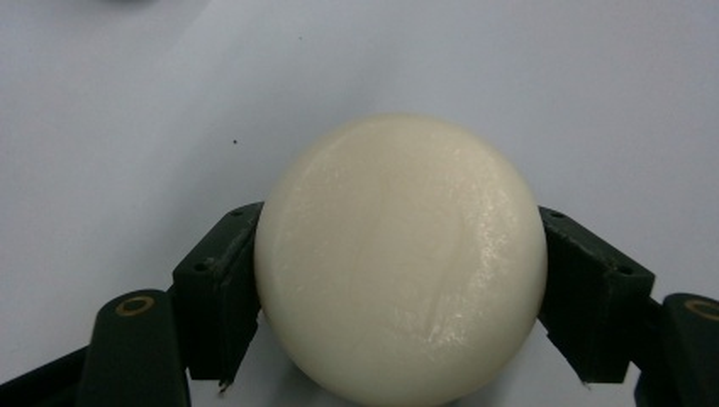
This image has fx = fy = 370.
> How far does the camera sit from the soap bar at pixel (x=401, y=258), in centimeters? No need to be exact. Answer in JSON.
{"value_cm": 7}
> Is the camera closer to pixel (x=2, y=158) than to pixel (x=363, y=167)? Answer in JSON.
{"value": false}
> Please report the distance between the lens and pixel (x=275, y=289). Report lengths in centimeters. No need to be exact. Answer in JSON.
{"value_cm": 7}
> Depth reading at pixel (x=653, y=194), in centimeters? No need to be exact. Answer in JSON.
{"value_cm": 12}
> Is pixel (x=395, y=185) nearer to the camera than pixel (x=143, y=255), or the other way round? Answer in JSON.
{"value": "pixel (x=395, y=185)"}
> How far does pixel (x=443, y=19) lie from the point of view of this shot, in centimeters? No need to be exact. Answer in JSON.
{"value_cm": 14}
